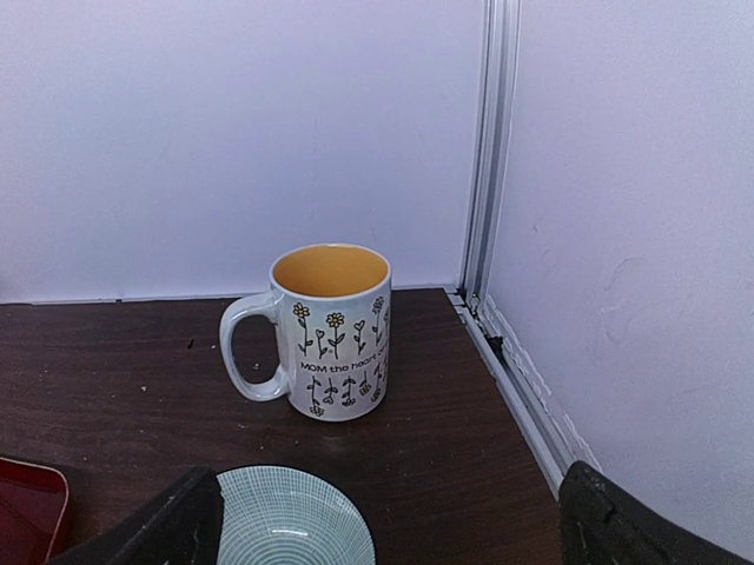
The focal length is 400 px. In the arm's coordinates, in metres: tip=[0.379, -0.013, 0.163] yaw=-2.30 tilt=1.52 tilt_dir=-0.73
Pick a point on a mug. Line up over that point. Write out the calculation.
Mug: pixel (325, 303)
Going straight down, the gripper lands: below the picture
Gap right in the picture ≈ -0.037 m
Gap up in the picture ≈ 0.154 m
Picture right, in the arm's axes = (cos(yaw), sin(yaw)) = (cos(-2.30), sin(-2.30)) = (-0.666, -0.746)
Picture up, in the arm's axes = (-sin(yaw), cos(yaw)) = (0.746, -0.666)
Move = gap right × picture right + gap up × picture up = -0.037 × (-0.666, -0.746) + 0.154 × (0.746, -0.666) = (0.140, -0.075) m
Target = tip + move = (0.379, -0.013) + (0.140, -0.075) = (0.519, -0.088) m
Length of the move = √(0.140² + (-0.075)²) = 0.159 m
Lined up before moving (within 0.02 m)? 0.159 ≥ 0.02, so no
